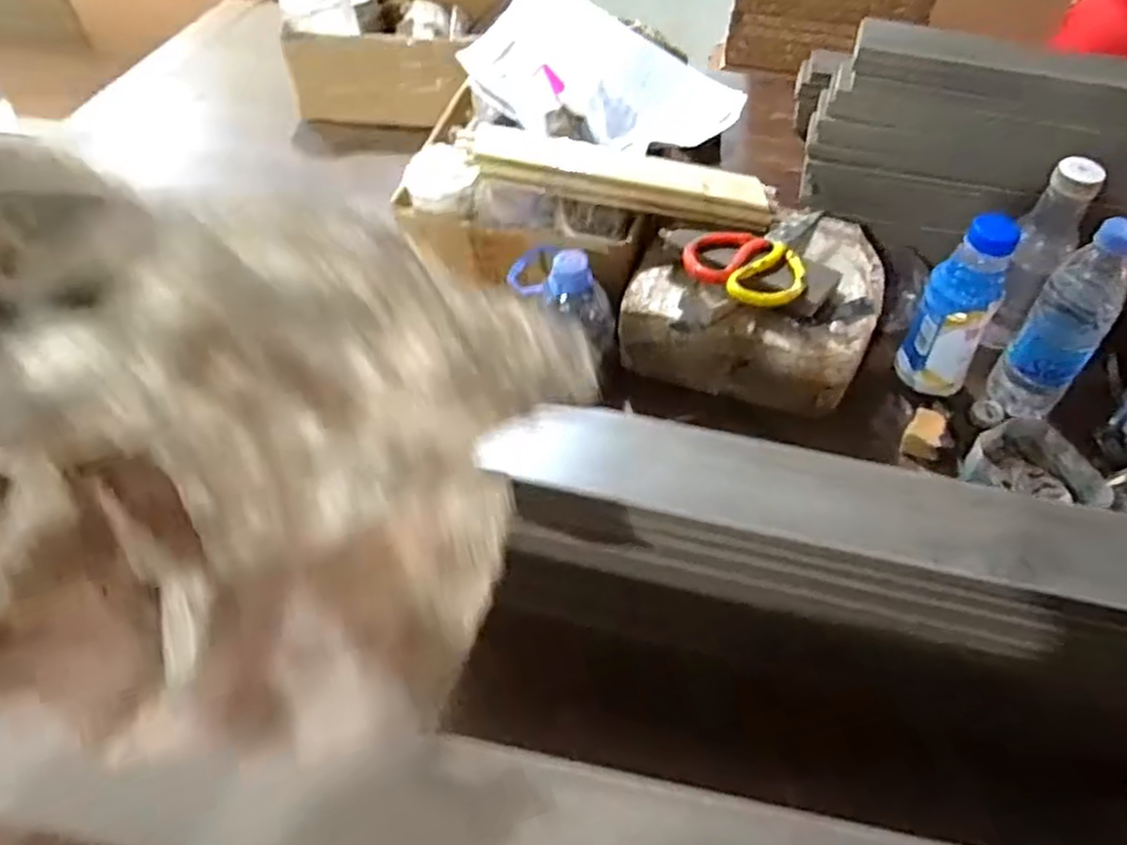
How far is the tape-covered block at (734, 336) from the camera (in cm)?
76.7
